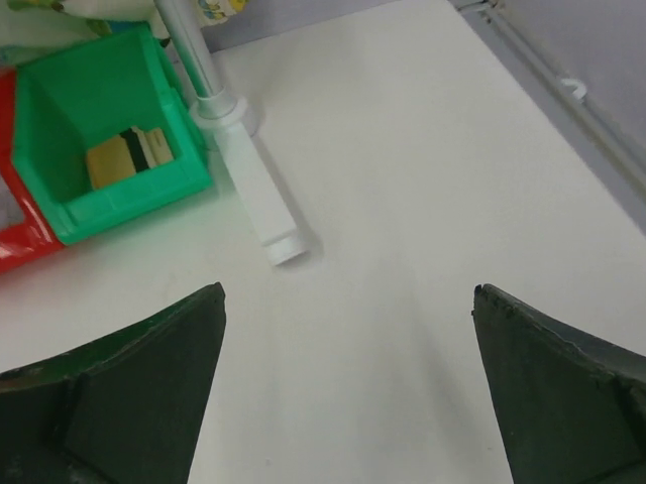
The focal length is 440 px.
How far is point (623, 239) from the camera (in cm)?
29.2
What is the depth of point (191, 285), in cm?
32.2
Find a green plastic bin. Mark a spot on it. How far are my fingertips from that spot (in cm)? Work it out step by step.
Where the fingertips would meet: pixel (347, 292), depth ≈ 15.0 cm
Green plastic bin: pixel (97, 90), depth ≈ 40.1 cm
Ahead = object depth − fingertip depth = 40.1 − 15.0 = 25.1 cm
Right of the fingertips ≈ -23.5 cm
Down from the fingertips ≈ -15.9 cm
Distance = √(ahead² + right² + down²) = √(25.1² + (-23.5)² + (-15.9)²) = 37.9 cm
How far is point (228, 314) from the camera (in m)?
0.30
